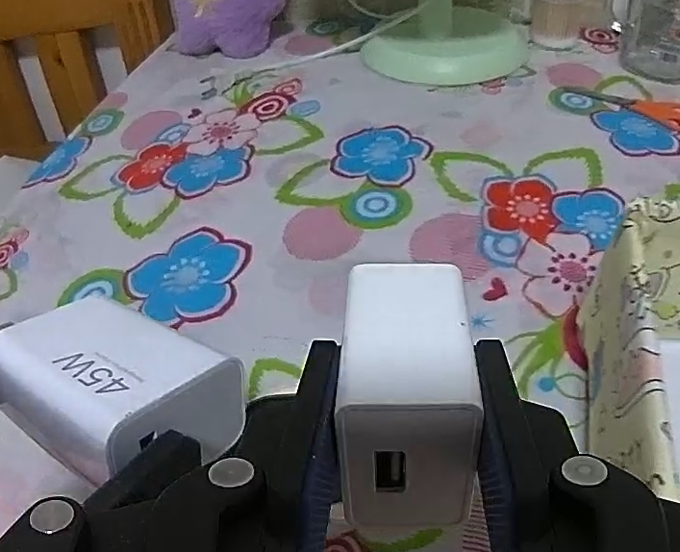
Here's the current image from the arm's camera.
Q: Out of point 165,389 and point 368,250, which one is the farther away?
A: point 368,250
Q: Out of point 397,279 and point 351,46, which one is the farther away?
A: point 351,46
Q: Out of point 164,437 and point 498,379, which one is the farther away?
A: point 164,437
